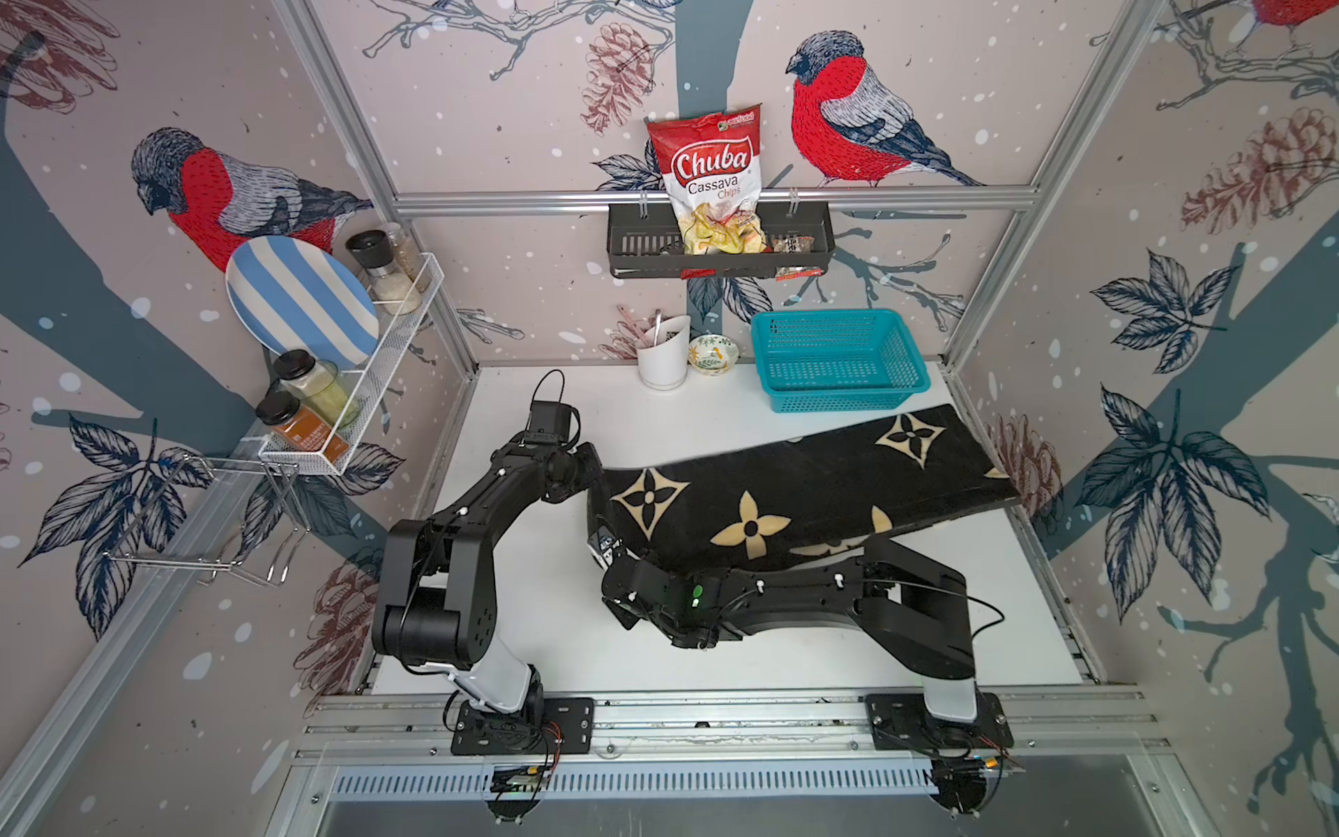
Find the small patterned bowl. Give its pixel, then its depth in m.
(710, 354), 1.235 m
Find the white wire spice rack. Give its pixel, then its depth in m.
(312, 420), 0.638 m
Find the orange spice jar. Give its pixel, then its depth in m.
(293, 424), 0.613 m
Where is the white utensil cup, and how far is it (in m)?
(663, 353), 1.094 m
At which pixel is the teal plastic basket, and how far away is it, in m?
(828, 359), 1.243 m
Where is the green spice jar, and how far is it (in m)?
(318, 385), 0.657 m
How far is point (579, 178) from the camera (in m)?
0.95
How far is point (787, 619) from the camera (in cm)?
53.1
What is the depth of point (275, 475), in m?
0.61
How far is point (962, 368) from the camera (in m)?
1.27
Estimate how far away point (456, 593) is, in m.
0.46
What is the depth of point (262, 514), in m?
0.69
